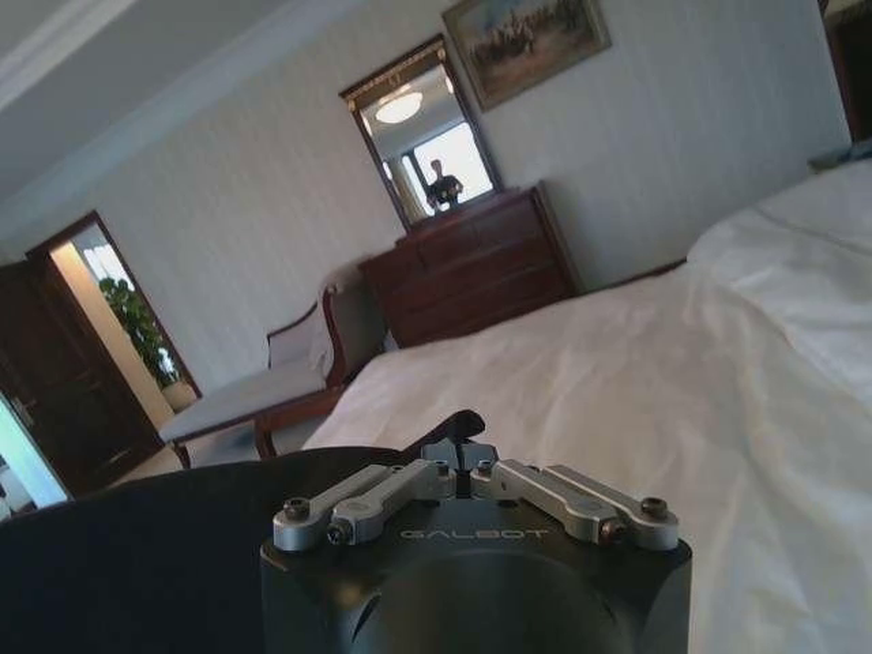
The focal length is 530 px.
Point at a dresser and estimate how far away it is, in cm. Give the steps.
Location: (485, 265)
Edges: (379, 301), (559, 236)
Size in pixels = sqrt((559 - 379)^2 + (301 - 236)^2) = 191 px
Actual size ≈ 113.0 cm
Distance = focal length * actual size / size in pixels = 530 * 113.0 / 191 = 313.6 cm
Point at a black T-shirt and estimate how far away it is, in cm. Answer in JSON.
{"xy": [443, 190], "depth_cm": 342.1}
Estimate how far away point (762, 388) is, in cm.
70.9
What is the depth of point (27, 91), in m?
2.939
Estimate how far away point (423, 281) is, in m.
3.174
